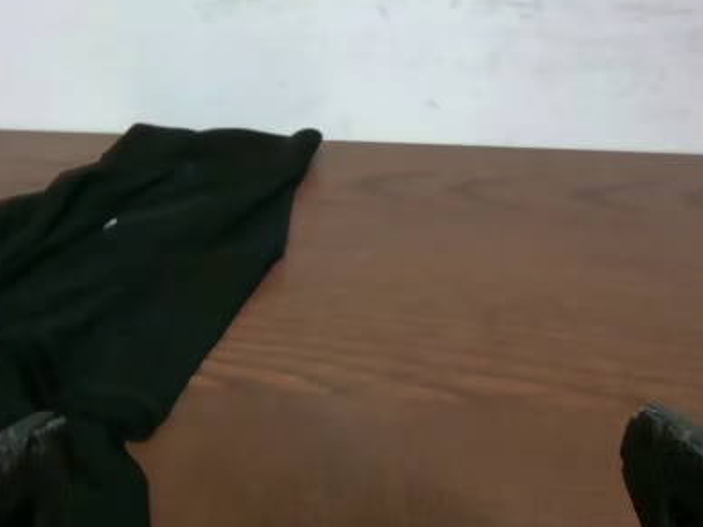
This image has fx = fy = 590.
Query: Should you shift left or right to be lined up with the black garment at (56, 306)?
Result: left
Query: Tell me how far into the scene the black garment sits, measured from the camera. In meters, please. Just the number.
Result: 0.361
